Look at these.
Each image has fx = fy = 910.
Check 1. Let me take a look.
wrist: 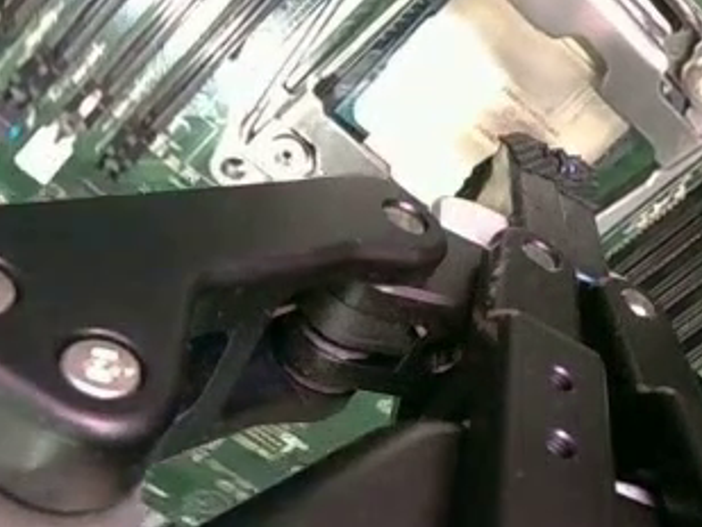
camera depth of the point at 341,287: 107mm
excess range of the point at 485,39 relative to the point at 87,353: 89mm
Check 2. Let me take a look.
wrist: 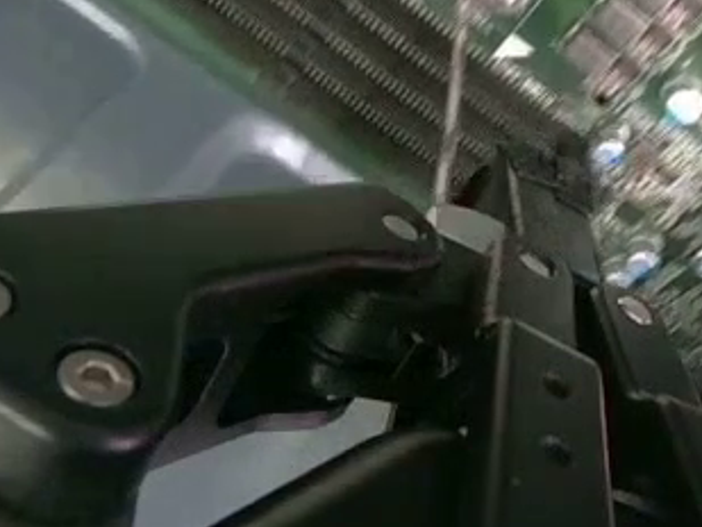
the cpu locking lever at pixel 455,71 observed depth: 207mm
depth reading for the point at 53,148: 214mm
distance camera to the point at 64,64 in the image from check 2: 209mm
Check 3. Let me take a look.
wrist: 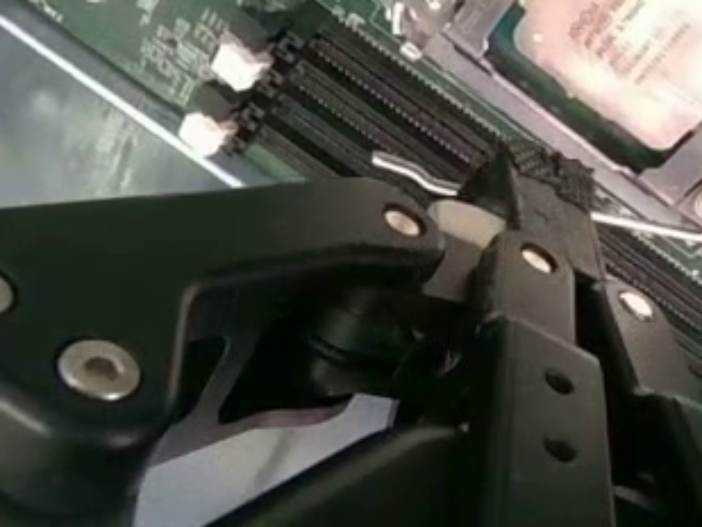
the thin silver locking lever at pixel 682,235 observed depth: 182mm
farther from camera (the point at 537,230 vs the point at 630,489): the point at 537,230
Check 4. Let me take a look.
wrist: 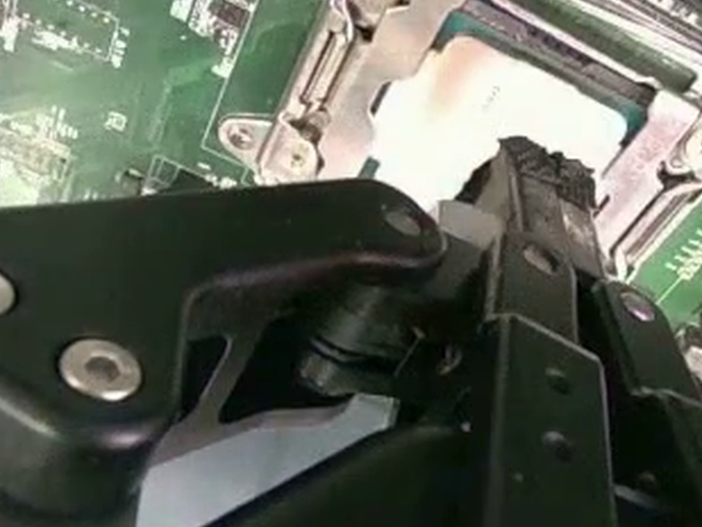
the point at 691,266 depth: 192mm
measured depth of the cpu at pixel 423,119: 175mm
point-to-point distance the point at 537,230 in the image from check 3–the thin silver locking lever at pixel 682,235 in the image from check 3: 69mm
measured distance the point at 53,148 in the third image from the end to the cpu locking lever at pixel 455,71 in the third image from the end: 93mm
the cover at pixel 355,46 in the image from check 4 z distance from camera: 170mm
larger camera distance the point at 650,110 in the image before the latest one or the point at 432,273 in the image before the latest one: the point at 650,110 in the image before the latest one
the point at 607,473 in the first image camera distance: 80mm
